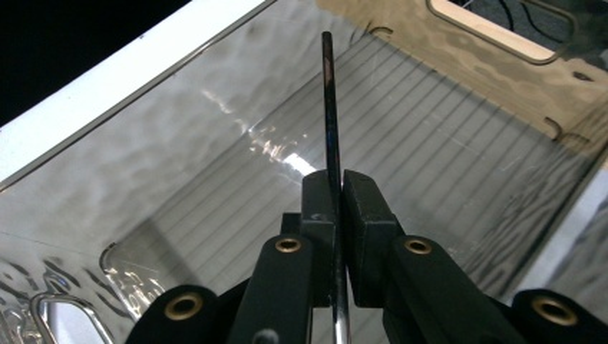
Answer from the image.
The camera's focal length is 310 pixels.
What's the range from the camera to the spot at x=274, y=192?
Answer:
7.4 inches
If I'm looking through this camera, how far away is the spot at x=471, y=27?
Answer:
7.7 inches
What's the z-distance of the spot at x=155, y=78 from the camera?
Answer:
5.4 inches
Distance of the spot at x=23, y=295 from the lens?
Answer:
4.4 inches
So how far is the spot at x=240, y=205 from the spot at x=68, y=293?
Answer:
3.5 inches
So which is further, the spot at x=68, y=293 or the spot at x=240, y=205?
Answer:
the spot at x=240, y=205
